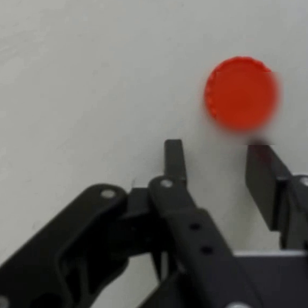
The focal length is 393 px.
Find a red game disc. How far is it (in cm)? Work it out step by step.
Position in the image: (241, 93)
Edges: (232, 131), (250, 57)
Apparent size = √((250 - 232)² + (131 - 57)²) = 76 px
Physical size ≈ 3.3 cm
Distance = focal length · physical size / apparent size = 393 · 3.3 / 76 = 17.1 cm
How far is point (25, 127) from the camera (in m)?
0.169
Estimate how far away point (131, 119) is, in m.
0.172
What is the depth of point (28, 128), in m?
0.169
